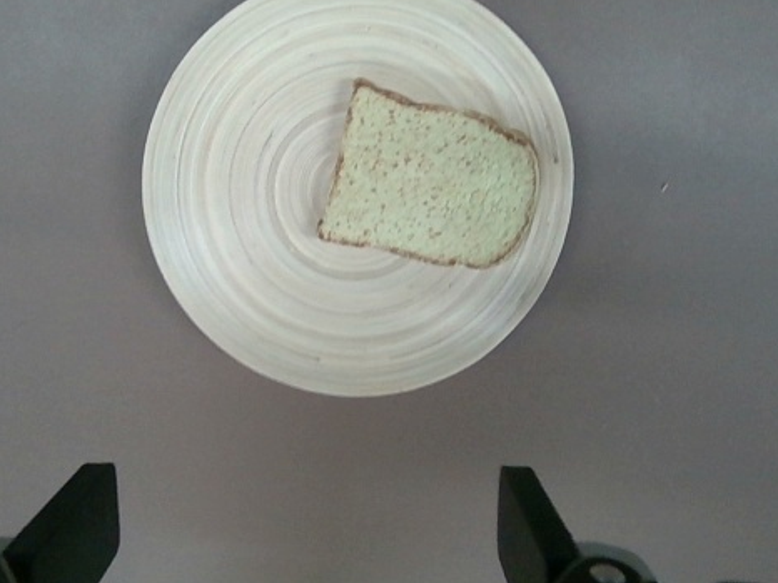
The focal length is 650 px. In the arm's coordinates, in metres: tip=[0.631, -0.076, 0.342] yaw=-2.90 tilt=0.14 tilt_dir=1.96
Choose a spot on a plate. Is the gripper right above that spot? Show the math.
Plate: pixel (246, 171)
Where the gripper would land: (325, 243)
Offset right in the image ≈ -0.056 m
Offset up in the image ≈ 0.056 m
Image right, in the arm's axes = (cos(yaw), sin(yaw)) = (cos(-2.90), sin(-2.90)) = (-0.971, -0.239)
Image up, in the arm's axes = (-sin(yaw), cos(yaw)) = (0.239, -0.971)
Move = offset right · image right + offset up · image up = -0.056 · (-0.971, -0.239) + 0.056 · (0.239, -0.971) = (0.068, -0.041) m
New position = tip + move = (0.631, -0.076) + (0.068, -0.041) = (0.699, -0.117) m
Length of the move = √(0.068² + (-0.041)²) = 0.079 m
Lined up (within 0.02 m)? 0.079 ≥ 0.02, so no
